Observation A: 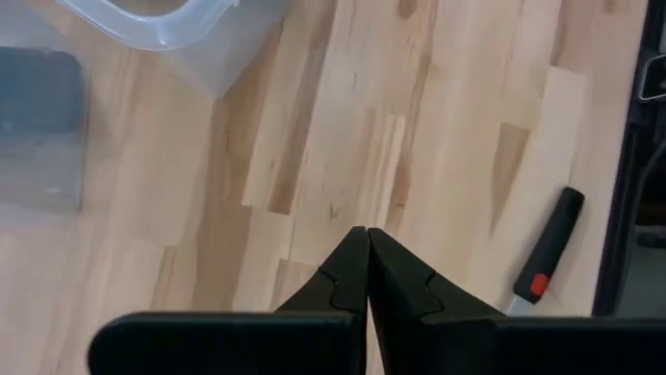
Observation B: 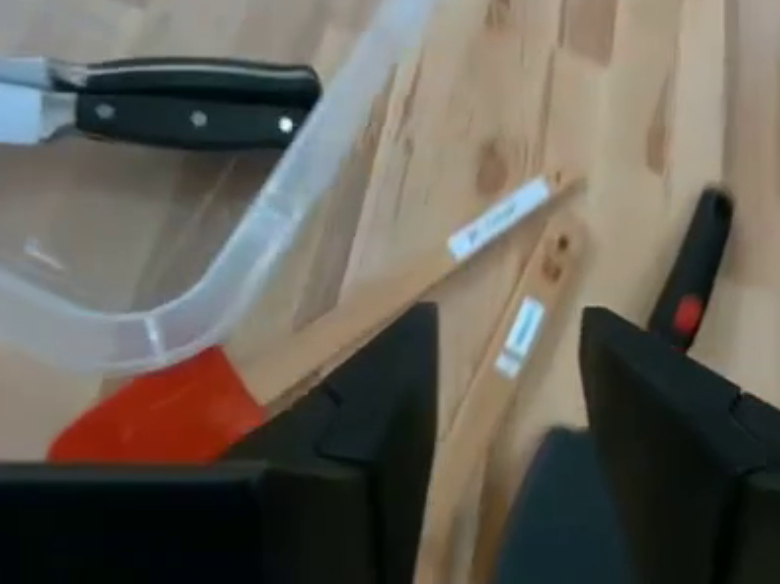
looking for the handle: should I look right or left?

left

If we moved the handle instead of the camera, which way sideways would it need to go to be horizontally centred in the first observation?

left

